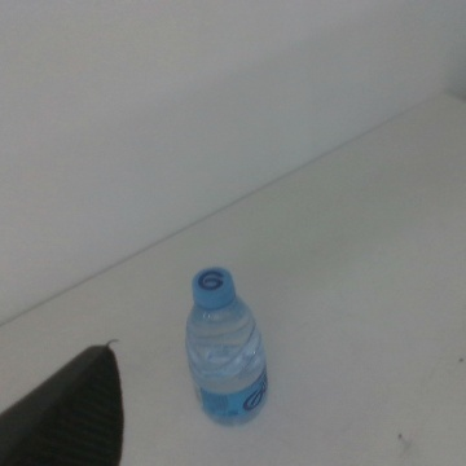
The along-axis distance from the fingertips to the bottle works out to 29.4 cm.
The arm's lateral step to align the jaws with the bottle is 4.8 cm left.
